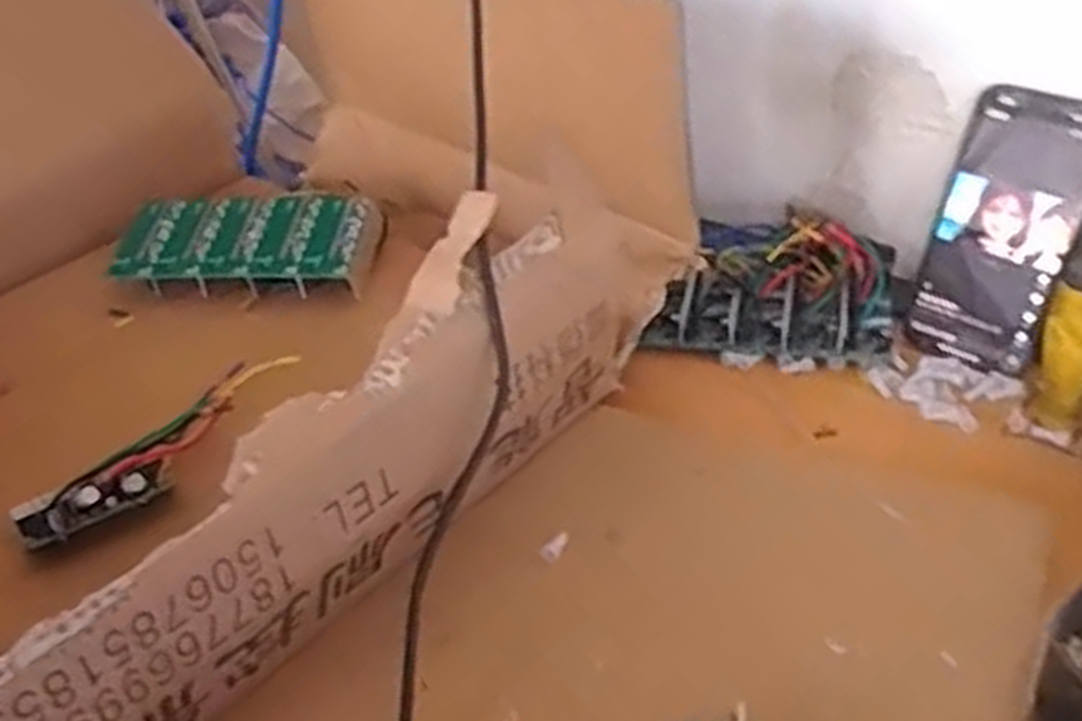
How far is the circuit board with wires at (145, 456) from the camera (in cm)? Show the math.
Opposite edges: (21, 540), (300, 359)
Actual span ≈ 17.3 cm
Span in the image = √((300 - 21)² + (540 - 359)²) = 333 px
Focal length ≈ 1160 px
Distance from the camera = focal length × actual span / span in the image = 1160 × 17.3 / 333 = 60.3 cm
